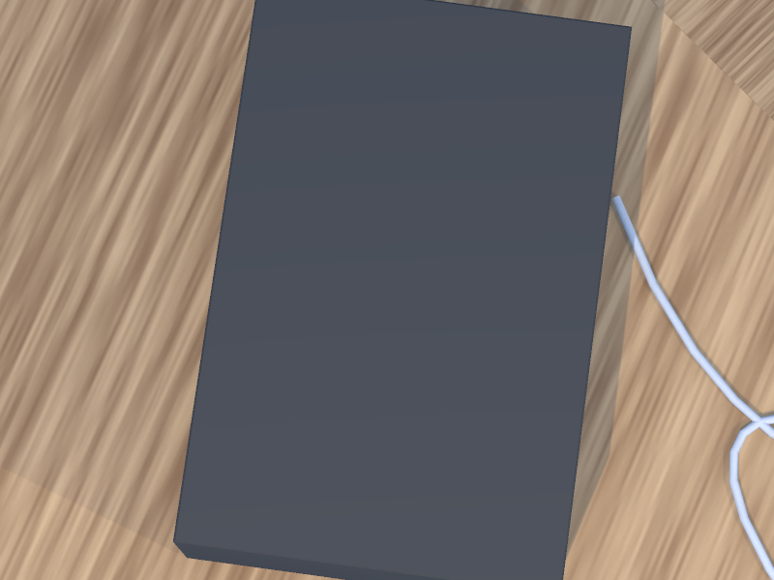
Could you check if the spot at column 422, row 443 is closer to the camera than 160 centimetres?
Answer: yes
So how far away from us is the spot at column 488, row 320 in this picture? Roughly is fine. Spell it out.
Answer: ninety-four centimetres
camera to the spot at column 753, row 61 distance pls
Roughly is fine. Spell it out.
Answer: one hundred four centimetres
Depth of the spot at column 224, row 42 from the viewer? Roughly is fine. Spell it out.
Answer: one hundred four centimetres
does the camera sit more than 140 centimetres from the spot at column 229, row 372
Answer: no
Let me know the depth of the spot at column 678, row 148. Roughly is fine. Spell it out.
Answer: one hundred three centimetres
